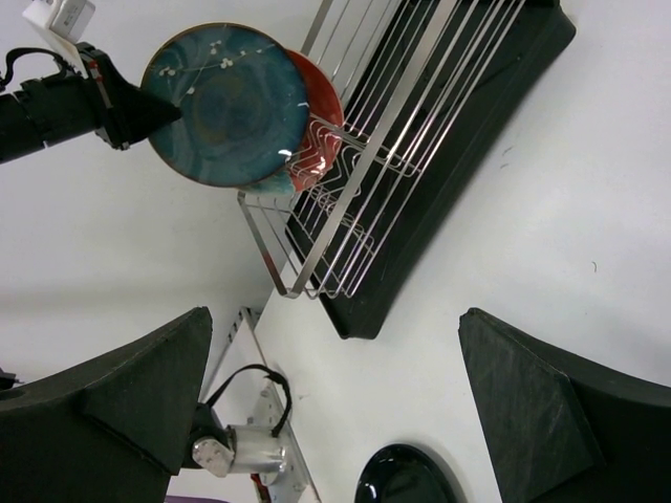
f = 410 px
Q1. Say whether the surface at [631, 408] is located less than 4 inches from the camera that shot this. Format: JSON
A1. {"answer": true}

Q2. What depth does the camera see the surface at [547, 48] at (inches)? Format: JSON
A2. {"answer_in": 16}

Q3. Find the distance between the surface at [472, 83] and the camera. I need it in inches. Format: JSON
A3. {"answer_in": 17}

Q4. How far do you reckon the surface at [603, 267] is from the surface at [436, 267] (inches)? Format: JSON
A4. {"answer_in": 7}

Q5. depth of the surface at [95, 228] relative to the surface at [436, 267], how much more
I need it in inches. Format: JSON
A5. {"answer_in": 10}

